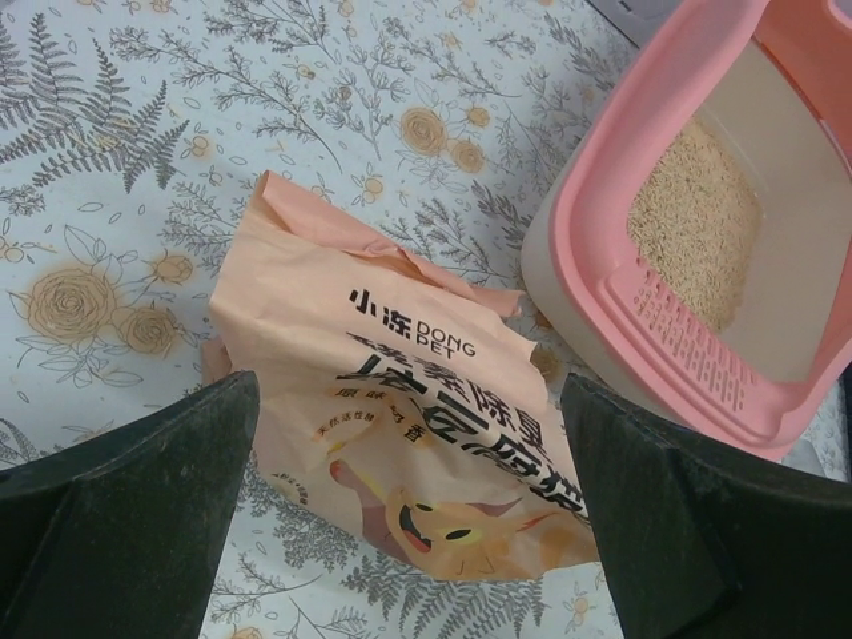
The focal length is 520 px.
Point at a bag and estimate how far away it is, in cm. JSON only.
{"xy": [409, 425], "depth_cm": 21.2}
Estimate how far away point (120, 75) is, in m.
0.315
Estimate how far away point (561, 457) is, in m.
0.230
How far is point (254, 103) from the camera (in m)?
0.348
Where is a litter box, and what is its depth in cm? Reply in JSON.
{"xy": [762, 67], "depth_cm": 48.0}
